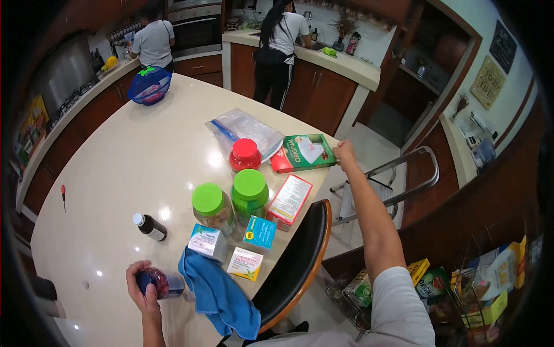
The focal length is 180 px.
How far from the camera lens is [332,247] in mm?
1372

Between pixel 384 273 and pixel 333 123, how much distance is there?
1.782 meters

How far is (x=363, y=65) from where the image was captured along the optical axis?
158.4cm

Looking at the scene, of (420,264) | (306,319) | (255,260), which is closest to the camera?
(255,260)

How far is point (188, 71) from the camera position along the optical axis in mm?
1755

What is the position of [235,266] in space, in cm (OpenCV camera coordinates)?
(-7.3, 15.3, 26.4)

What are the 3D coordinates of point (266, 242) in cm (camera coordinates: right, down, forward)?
(-2.3, 11.8, 29.7)

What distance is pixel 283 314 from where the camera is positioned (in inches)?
11.40

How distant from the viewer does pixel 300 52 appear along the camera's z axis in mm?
1276

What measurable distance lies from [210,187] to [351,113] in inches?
67.93

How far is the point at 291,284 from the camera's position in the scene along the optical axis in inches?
13.76

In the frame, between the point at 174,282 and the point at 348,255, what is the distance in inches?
32.58

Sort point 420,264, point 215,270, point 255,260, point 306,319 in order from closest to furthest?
point 255,260 < point 215,270 < point 420,264 < point 306,319

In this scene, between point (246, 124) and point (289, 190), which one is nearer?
point (289, 190)

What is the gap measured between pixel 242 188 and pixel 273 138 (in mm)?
296

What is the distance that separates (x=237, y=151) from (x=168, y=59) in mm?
1706

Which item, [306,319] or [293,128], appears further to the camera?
[306,319]

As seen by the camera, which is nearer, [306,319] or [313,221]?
[313,221]

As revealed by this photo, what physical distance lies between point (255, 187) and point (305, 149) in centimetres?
30.1

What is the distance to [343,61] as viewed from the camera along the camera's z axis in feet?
4.922

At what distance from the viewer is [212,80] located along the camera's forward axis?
195.4cm

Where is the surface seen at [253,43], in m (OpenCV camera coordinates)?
(-0.228, -1.161, 1.250)

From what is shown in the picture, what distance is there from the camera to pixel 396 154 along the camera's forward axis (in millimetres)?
2050
